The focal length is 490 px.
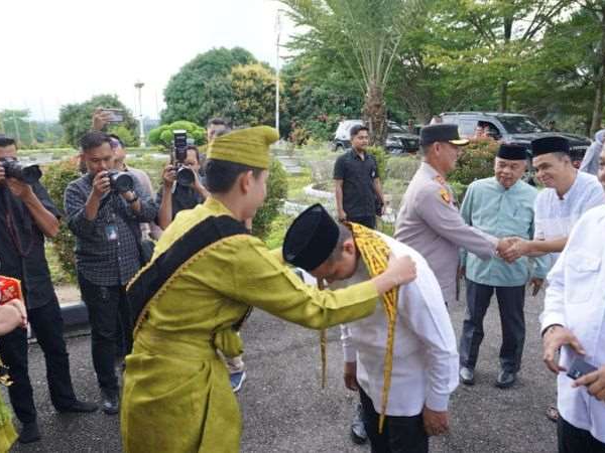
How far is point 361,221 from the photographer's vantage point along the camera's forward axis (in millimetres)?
6367

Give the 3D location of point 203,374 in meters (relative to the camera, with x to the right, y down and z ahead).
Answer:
(-0.35, 0.53, 1.73)

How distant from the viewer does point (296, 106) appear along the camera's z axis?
85.6 feet

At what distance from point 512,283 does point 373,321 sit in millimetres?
2101

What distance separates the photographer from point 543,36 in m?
13.6

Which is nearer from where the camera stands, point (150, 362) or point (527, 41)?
point (150, 362)

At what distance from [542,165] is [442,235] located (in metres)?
0.82

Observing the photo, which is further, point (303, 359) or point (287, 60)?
point (287, 60)

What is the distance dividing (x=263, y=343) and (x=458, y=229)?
85.3 inches

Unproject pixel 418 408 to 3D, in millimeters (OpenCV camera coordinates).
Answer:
(490, 767, 2078)

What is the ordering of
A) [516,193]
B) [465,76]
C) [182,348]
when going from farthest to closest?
1. [465,76]
2. [516,193]
3. [182,348]

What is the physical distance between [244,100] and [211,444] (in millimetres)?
24396

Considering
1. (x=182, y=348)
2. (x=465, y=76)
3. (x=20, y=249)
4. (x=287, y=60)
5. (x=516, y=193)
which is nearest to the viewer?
(x=182, y=348)

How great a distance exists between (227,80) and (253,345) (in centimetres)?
2290

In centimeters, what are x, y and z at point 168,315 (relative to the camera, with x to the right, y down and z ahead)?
(-46, 31, 169)

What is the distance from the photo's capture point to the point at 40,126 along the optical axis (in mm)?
32791

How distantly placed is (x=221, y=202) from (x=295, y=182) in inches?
429

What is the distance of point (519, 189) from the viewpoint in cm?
376

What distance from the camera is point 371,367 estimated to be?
212 cm

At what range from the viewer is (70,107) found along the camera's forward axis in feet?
80.9

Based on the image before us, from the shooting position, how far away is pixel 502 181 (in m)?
3.74

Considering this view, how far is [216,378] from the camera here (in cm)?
177
